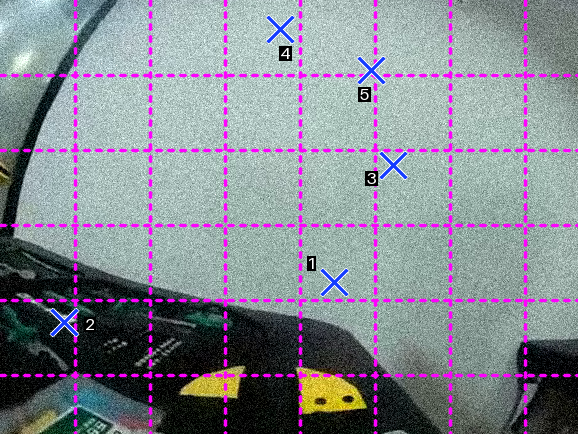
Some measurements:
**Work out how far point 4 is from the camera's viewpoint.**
72.5 centimeters

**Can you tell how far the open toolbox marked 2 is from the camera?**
16.5 centimeters

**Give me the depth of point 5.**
69.6 centimeters

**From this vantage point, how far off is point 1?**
60.7 centimeters

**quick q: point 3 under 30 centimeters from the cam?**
no

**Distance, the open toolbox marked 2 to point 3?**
72.0 centimeters

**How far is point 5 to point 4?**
32.2 centimeters

